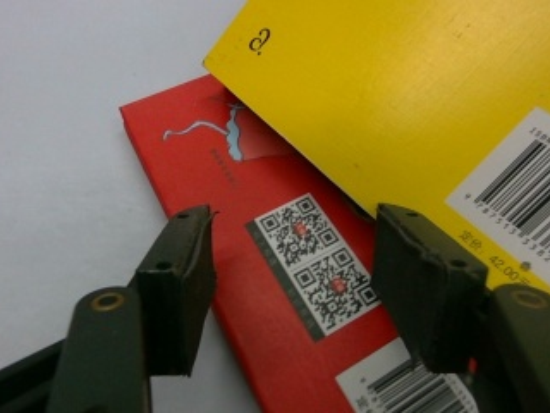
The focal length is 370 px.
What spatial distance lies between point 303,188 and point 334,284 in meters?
0.034

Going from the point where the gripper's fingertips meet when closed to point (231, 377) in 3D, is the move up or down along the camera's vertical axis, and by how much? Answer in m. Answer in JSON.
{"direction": "down", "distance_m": 0.041}

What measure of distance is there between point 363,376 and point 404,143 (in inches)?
2.39

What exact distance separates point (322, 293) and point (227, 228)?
0.035 m

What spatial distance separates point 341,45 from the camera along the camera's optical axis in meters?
0.106

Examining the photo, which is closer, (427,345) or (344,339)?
(427,345)

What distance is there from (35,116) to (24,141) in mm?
15

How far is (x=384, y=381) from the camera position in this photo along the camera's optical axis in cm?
9.6

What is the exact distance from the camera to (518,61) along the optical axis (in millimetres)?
96

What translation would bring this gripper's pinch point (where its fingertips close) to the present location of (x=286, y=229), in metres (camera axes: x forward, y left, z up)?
(0.004, 0.004, 0.000)

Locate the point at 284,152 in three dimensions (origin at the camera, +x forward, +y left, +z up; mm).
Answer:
(133, -3, 19)

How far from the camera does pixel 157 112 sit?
144 mm

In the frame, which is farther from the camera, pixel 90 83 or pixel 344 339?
pixel 90 83

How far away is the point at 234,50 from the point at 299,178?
0.049m

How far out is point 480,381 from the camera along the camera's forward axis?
66 mm

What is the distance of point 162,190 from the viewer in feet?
0.412

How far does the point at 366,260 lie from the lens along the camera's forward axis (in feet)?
0.368

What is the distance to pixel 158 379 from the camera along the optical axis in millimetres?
106

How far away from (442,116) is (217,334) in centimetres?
8.8

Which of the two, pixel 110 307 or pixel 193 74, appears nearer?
pixel 110 307

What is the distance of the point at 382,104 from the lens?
0.322 ft

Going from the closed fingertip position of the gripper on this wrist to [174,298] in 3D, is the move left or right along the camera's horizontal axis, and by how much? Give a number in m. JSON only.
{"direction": "left", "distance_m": 0.025}

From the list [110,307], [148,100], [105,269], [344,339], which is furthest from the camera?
[148,100]

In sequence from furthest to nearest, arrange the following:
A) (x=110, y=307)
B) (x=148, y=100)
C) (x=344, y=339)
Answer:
(x=148, y=100), (x=344, y=339), (x=110, y=307)

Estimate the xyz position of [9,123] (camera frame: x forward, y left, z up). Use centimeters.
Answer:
(15.9, 11.6, 3.6)

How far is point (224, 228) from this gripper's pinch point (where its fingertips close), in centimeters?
2.4

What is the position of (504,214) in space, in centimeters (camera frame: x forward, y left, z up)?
(9.4, -5.7, -0.2)
